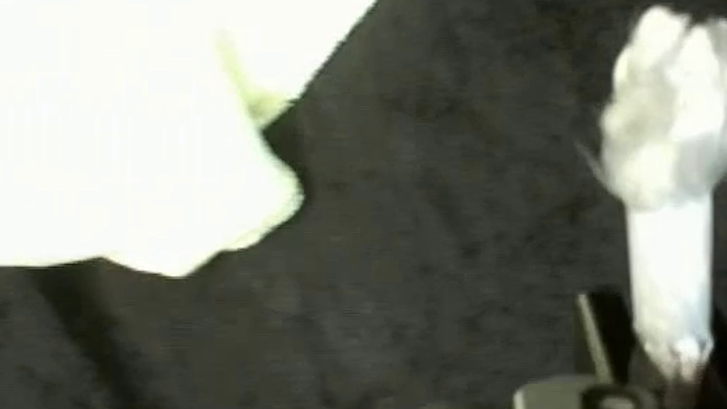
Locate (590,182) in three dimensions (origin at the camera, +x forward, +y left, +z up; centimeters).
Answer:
(33.5, -7.6, 0.7)

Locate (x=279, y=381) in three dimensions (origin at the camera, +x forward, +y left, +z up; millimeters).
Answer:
(399, 32, -68)

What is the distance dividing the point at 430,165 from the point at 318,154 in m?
0.043

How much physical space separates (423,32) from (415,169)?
0.048 m

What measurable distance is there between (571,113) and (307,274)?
117 millimetres

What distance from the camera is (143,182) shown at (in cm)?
35.6

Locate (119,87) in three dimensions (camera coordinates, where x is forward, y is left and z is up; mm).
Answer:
(350, 80, 39)

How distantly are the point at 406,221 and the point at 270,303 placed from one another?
0.066 m

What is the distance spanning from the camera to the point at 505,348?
359mm

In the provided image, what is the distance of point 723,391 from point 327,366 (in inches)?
10.44

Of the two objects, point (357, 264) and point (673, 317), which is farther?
point (357, 264)

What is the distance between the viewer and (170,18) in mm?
351

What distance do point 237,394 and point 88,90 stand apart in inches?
5.21

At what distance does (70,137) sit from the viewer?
355mm

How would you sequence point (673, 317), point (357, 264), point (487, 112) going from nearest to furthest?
point (673, 317)
point (487, 112)
point (357, 264)

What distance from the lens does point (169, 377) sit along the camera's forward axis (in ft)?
1.372

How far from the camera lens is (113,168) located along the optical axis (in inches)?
14.00

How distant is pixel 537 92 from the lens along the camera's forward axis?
1.105ft

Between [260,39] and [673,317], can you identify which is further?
[260,39]

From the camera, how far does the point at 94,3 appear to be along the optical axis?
34.9 centimetres

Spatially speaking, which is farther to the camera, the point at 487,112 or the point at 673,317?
the point at 487,112

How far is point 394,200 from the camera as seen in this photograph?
0.365 meters

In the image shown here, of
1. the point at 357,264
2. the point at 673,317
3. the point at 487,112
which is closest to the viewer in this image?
the point at 673,317
